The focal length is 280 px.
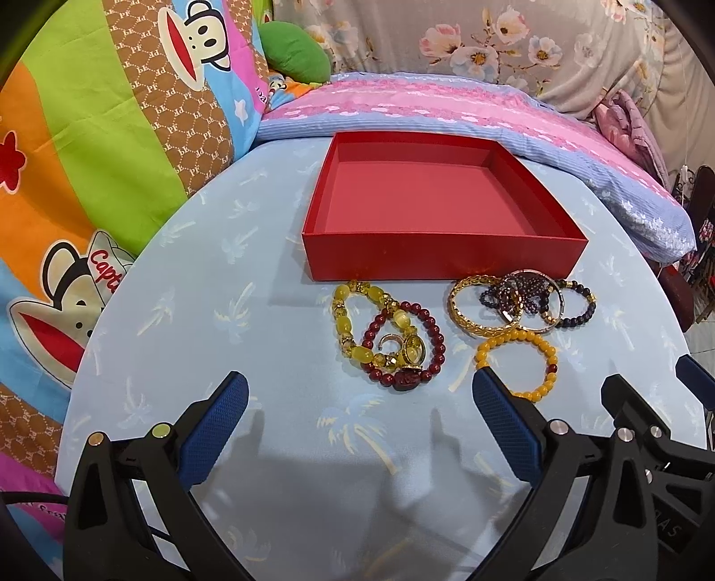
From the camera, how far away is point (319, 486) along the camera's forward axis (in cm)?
12.4

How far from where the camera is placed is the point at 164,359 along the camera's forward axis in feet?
0.579

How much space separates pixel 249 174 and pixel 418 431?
16.00 inches

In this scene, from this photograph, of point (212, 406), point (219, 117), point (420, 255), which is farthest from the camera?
point (219, 117)

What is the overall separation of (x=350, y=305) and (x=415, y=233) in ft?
0.238

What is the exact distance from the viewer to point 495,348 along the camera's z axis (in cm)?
17.7

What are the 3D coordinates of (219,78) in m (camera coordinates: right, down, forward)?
(-0.240, -0.368, 0.325)

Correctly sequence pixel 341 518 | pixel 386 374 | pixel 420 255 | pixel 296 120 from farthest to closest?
pixel 296 120 → pixel 420 255 → pixel 386 374 → pixel 341 518

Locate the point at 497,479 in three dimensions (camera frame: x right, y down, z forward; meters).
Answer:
(0.082, 0.111, 0.117)

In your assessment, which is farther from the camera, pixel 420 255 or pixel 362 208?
pixel 362 208

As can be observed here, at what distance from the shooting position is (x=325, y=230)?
0.266 metres

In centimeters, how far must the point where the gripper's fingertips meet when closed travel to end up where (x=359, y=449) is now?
5.7

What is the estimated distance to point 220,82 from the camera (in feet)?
1.088

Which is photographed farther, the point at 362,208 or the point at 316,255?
the point at 362,208

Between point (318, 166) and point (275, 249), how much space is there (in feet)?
0.637

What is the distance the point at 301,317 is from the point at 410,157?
0.292 meters

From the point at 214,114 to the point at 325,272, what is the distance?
36.6 centimetres

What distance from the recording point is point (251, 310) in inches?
8.21

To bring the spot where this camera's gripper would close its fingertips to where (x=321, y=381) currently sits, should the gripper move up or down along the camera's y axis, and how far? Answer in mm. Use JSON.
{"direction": "down", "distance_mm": 24}

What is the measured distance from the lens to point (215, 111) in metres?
0.337

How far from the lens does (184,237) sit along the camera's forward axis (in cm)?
27.6

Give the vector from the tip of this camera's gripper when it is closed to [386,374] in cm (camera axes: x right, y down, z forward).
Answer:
(1.8, 1.8, 3.6)

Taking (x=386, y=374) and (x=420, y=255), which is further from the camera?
(x=420, y=255)

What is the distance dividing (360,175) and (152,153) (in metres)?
0.289

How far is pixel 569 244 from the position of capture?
17.8 cm

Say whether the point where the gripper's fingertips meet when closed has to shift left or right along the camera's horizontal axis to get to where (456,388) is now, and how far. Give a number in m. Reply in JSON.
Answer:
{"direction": "right", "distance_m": 0.064}

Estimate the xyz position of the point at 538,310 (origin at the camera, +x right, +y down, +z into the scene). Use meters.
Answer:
(0.152, 0.017, 0.195)
